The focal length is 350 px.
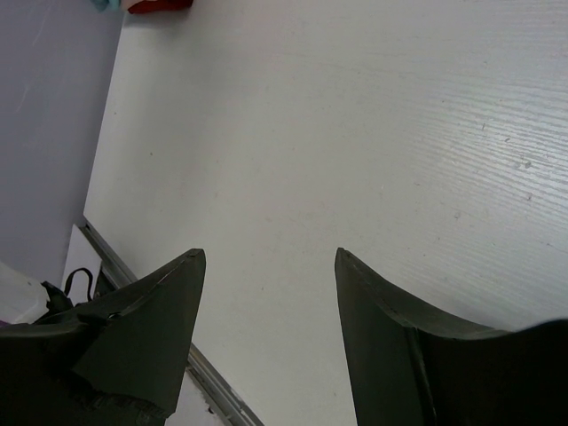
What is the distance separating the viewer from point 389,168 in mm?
300

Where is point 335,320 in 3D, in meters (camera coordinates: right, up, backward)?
(0.048, -0.097, -0.327)

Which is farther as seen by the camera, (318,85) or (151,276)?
(318,85)

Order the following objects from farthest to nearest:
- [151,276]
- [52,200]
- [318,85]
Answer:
[52,200], [318,85], [151,276]

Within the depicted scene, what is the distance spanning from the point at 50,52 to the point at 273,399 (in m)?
0.747

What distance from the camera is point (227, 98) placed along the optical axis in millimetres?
457

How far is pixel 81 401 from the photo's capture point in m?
0.063

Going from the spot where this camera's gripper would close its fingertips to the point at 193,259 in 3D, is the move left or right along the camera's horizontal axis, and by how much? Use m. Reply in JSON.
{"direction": "left", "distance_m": 0.027}

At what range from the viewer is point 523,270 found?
231 mm

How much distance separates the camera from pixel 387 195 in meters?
0.300

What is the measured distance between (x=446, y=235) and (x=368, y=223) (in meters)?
0.067

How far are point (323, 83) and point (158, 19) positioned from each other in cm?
41.8

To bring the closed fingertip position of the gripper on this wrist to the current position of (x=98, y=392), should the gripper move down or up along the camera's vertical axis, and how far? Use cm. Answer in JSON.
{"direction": "down", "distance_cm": 1.7}

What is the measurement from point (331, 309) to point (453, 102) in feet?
0.678

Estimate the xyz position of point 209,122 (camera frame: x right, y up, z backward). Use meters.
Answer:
(-0.104, 0.132, -0.481)

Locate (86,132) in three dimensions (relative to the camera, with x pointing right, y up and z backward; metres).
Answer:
(-0.439, 0.190, -0.765)

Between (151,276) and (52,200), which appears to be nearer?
(151,276)

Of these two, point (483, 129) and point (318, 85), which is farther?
point (318, 85)

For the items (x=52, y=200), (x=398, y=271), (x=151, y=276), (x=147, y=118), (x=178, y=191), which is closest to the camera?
(x=151, y=276)

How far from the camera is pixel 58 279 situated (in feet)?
2.770

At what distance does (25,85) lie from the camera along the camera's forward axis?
0.665m

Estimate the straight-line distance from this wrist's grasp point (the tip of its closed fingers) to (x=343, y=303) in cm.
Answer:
3.8

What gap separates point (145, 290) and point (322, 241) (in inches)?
10.19

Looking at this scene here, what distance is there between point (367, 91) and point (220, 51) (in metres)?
0.252

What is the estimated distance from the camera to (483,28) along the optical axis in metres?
0.256

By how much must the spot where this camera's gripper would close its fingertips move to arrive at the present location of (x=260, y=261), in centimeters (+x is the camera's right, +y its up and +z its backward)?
(-2.1, -3.3, -24.9)

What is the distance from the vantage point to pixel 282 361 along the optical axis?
0.367 metres
